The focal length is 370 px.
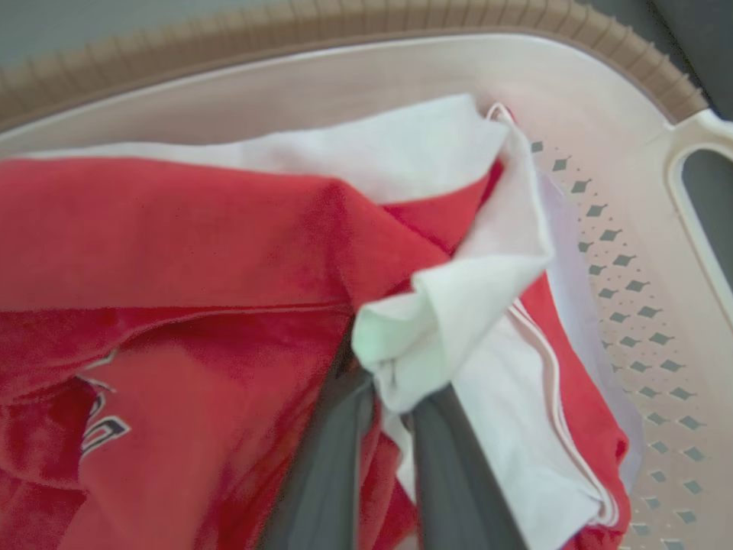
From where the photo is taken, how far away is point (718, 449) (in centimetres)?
13.5

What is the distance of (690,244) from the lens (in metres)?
0.134

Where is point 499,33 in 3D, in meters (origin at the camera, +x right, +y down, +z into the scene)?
(0.048, -0.087, 0.134)

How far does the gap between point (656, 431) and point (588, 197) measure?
110 mm

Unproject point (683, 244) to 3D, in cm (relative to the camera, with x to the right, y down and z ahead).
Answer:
(12.1, -1.2, 13.5)

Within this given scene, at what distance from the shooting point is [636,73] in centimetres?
12.6

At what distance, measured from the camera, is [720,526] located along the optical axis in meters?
0.127

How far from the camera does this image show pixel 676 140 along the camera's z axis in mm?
126

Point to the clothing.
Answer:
[117, 245]

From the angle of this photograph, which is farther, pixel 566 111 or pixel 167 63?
pixel 566 111

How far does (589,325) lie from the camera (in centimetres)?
18.2

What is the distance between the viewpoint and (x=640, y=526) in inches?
5.94

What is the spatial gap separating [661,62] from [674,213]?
5.3 centimetres

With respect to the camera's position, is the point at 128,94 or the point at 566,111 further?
the point at 566,111

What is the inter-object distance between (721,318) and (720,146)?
6.3 cm

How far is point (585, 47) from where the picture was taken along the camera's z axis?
5.11 inches

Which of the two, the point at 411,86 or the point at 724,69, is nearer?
the point at 411,86
